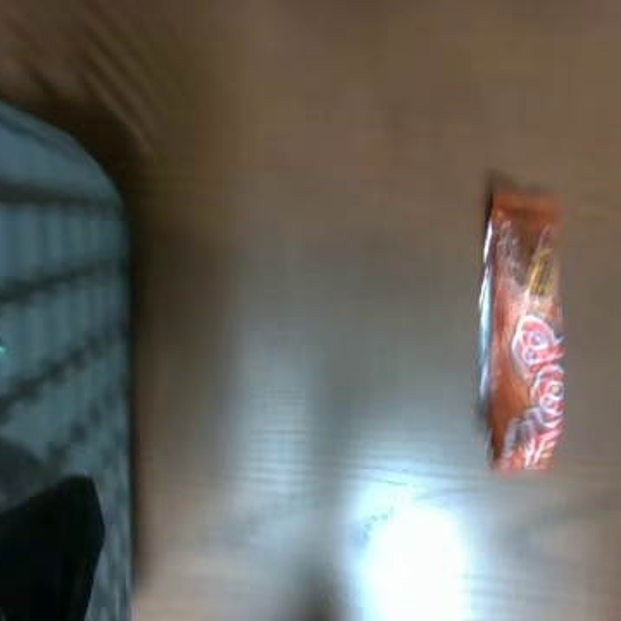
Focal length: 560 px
(1) Estimate the distance from the camera to the small orange packet. Say it as you would aloud.
Solution: three hundred seventy-six millimetres
(2) Would you mind estimating how wide the small orange packet is? Say it as you would aloud.
Solution: fifty-four millimetres
(3) Longest visible extent of the small orange packet? Say it as you would aloud.
Solution: one hundred eighty-seven millimetres
